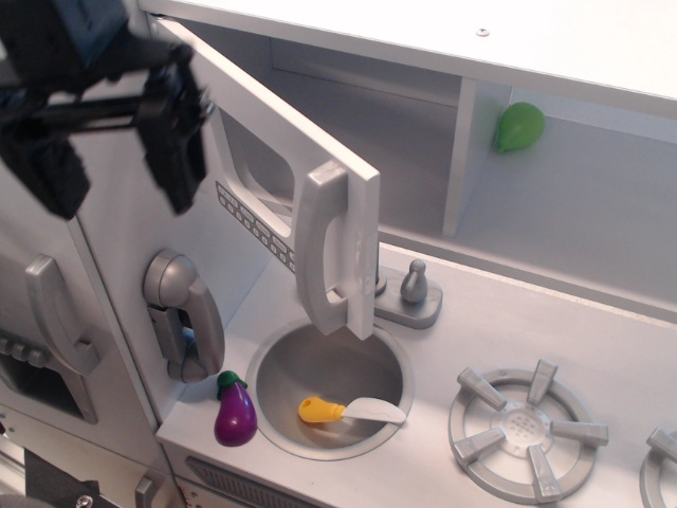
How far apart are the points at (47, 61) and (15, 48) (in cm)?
1.1
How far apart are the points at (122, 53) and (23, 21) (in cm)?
3.4
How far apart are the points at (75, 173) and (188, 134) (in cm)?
7.1
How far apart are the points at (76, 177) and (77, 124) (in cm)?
4.1
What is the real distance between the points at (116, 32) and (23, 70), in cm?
3.9
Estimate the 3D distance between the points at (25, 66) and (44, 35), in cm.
1.7
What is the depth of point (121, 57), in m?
0.23
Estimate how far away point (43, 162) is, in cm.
26.9
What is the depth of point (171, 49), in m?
0.23
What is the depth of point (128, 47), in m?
0.24
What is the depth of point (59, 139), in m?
0.28
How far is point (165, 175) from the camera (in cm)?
25.7
